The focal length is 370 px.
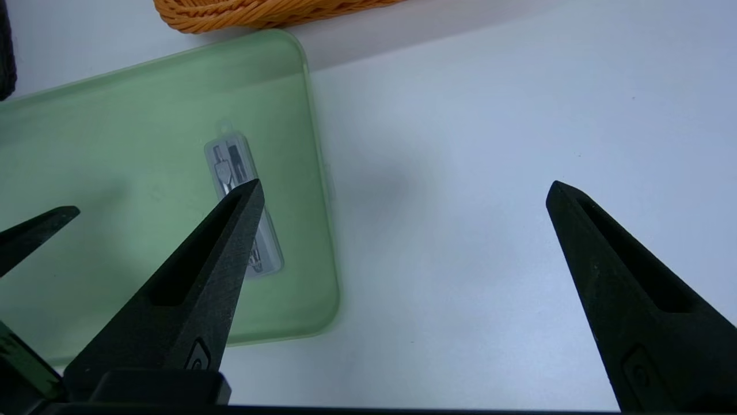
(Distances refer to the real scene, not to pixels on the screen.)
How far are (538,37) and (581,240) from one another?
0.874 ft

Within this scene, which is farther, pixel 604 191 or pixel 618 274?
pixel 604 191

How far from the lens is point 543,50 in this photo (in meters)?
0.302

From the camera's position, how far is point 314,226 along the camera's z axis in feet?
1.060

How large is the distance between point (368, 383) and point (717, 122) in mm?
336

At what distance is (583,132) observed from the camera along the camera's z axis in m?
0.293

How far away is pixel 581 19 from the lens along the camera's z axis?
11.74 inches

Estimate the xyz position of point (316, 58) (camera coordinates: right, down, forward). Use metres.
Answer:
(-0.049, -0.136, 0.334)

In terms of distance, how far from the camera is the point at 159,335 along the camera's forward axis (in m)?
0.066

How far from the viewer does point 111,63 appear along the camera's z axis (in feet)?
1.207

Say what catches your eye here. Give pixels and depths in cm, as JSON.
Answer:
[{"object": "tray", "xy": [86, 133], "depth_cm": 36.7}, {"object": "packet", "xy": [230, 167], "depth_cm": 32.4}]

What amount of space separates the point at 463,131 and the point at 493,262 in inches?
4.32

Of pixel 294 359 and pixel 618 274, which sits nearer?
pixel 618 274

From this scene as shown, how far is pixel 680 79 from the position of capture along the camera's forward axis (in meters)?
0.283

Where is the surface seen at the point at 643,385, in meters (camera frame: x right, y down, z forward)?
(0.053, 0.034, 0.072)

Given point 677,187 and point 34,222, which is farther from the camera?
point 677,187

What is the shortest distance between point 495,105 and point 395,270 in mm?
159

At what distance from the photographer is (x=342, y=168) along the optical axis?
1.063ft
